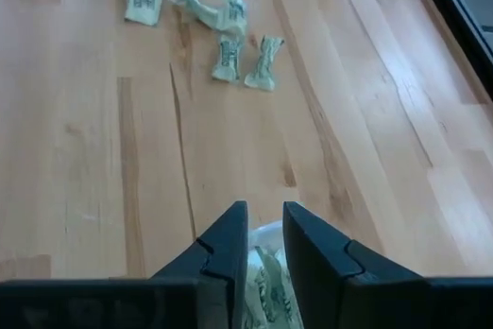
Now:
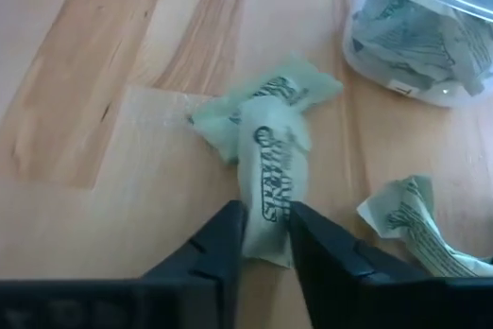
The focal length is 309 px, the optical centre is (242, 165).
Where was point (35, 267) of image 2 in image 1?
[62, 30]
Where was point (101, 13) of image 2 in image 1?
out of view
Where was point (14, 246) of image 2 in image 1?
[52, 25]
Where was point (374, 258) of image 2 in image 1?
on the gripper
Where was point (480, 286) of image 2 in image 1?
on the gripper
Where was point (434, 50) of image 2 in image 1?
out of view
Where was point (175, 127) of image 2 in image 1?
out of view
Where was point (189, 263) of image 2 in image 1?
on the gripper
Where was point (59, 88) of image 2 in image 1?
out of view
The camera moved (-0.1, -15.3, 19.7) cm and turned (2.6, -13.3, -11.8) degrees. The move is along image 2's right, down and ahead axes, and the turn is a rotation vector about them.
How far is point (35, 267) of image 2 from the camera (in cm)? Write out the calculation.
In image 1: (62, 30)
Lens distortion: small
Corrected for the turn = (62, 30) rotated by (-2.6, 13.3, 11.8) degrees = (176, 34)
Shift in y = 34 - 267 = -233 px
Pixels from centre = 34 - 165 = -131 px
Depth = (focal length × move down - pixels from centre × move ahead) / shift = (309 × (-15.3) - (-131) × 19.7) / (-233) = (-4727.7 - (-2580.7)) / (-233) = -2147 / (-233) = 9.2 cm
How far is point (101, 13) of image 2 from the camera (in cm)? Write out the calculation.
In image 1: out of view, so can't triangulate
Estimated depth ≈ 13.4 cm
